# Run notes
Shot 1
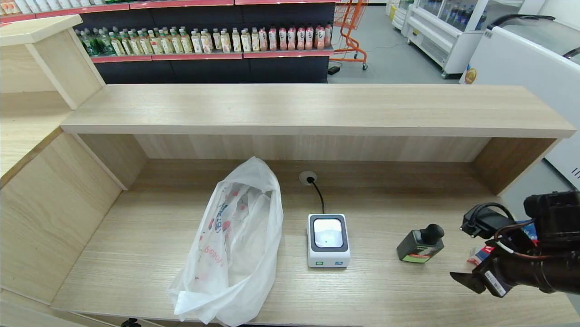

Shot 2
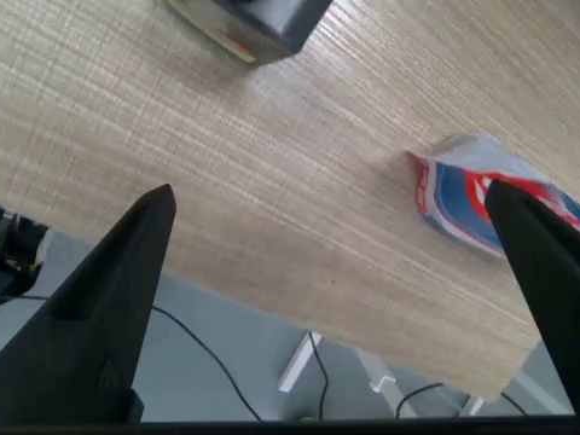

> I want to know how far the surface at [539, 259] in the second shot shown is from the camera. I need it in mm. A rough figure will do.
It's roughly 95 mm from the lens.
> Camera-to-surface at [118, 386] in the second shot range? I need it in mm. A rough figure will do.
86 mm or so.
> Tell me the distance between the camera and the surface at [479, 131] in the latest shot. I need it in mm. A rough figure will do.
Somewhere near 250 mm.
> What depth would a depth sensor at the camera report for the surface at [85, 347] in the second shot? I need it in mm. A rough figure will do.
72 mm.
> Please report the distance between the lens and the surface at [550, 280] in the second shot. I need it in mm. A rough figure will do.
That's 91 mm.
